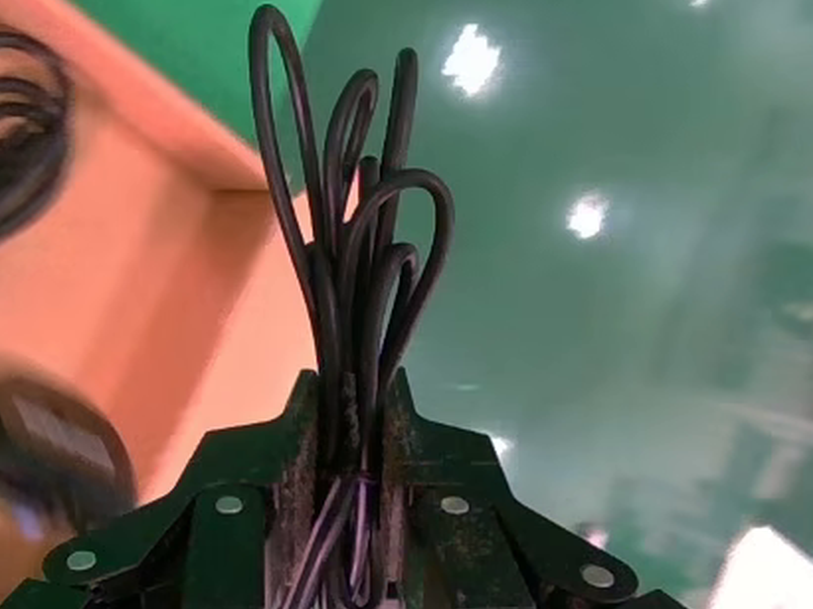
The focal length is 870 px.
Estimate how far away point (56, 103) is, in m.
0.367
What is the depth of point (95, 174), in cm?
40.1
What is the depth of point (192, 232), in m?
0.445
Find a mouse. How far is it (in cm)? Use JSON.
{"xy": [44, 459], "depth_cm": 38.8}
